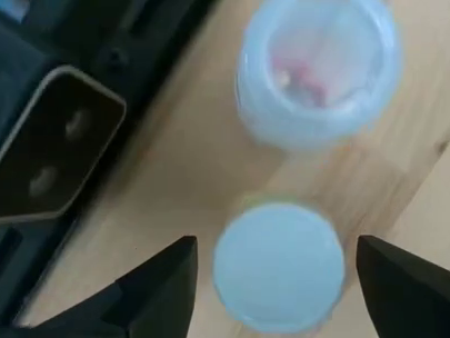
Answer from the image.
How far off are the gripper fingertips from the bottle at column 279, row 267? Report lengths in metres. 0.04 m
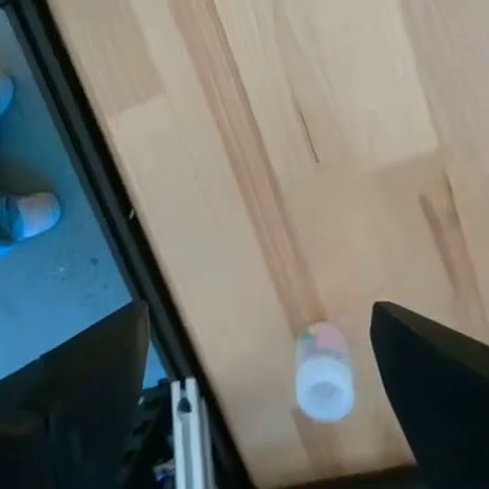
How far off are the gripper fingertips from the pink-topped bottle at column 322, row 374? Report lengths in metres. 0.15 m
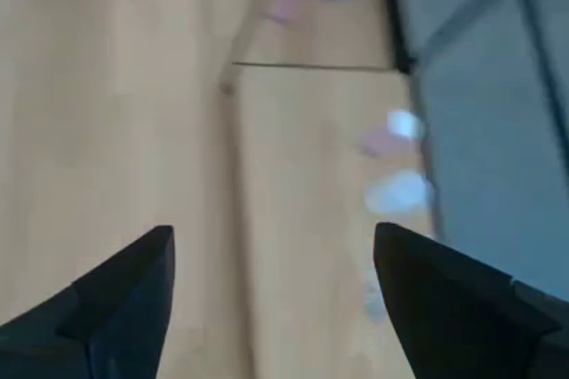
How far off are the gripper fingertips from the shelf board at column 315, row 201? Report lengths in metres. 0.34 m
